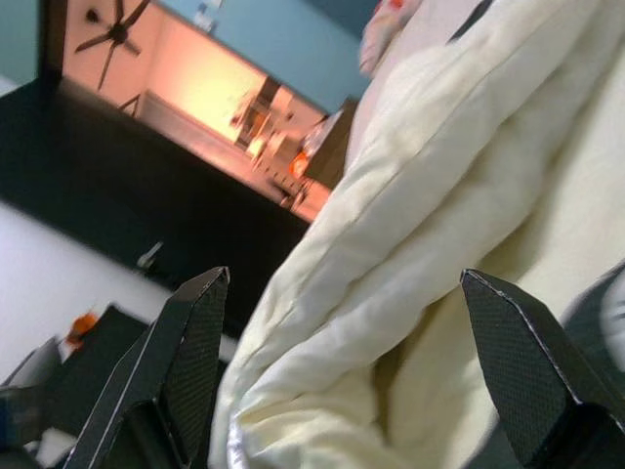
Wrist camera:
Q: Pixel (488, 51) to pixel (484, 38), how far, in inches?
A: about 0.5 in
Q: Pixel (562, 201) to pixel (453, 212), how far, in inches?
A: about 2.4 in
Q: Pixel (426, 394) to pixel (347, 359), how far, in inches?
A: about 2.1 in
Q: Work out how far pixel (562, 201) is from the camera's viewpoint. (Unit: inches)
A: about 8.8 in
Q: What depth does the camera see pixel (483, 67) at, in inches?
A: about 9.5 in
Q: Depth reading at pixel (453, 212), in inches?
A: about 9.1 in
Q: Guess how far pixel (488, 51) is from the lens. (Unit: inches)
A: about 9.6 in
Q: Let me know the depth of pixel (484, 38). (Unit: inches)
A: about 9.9 in
